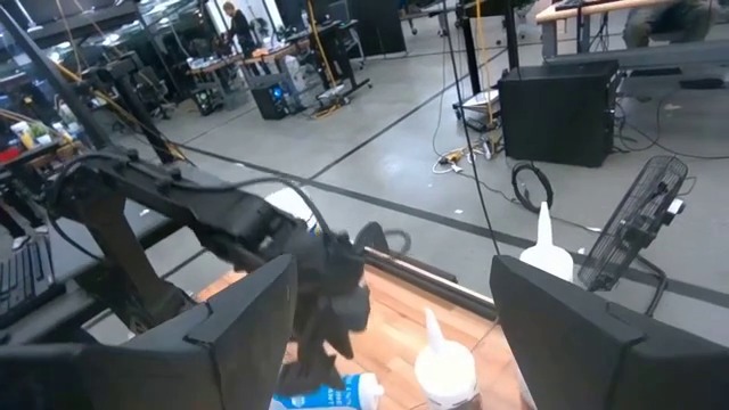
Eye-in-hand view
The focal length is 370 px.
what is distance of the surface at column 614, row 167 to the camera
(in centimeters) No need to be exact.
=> About 212 cm
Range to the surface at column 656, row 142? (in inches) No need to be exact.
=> About 87 in
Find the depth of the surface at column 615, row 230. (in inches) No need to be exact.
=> About 53 in
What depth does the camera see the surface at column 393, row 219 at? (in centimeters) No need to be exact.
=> About 237 cm
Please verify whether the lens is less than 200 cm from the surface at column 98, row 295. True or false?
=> True
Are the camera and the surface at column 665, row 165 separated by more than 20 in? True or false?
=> True
